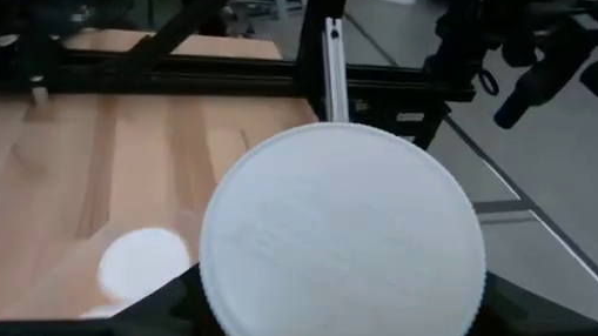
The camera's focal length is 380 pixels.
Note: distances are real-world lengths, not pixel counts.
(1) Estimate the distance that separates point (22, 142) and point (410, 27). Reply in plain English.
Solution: My estimate is 340.5 centimeters.
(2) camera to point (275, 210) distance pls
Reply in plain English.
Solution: Looks like 6.6 centimeters.
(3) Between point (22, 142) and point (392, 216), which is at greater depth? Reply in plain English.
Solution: Point (22, 142) is more distant.
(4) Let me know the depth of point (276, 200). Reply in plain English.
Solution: It's 6.7 centimeters away.
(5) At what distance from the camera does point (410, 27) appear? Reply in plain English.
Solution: Around 330.7 centimeters.
